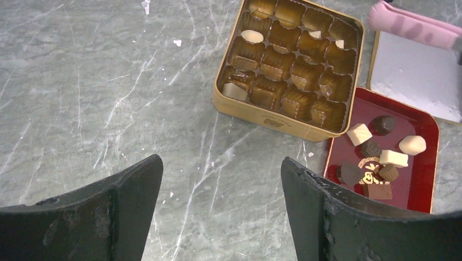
**How much more must the gripper move forward for its fingers to be level with the gold tin at <294, 70>? In centimeters, please.**
Roughly 19.4 cm

**Tell the distance of the fingers tips to the red tray at <413, 186>. In centimeters, please.**
Roughly 36.2 cm

**How much left-right adjustment before the fingers are lined up with the gold tin at <294, 70>? In centimeters, please.**
Right by 9.4 cm

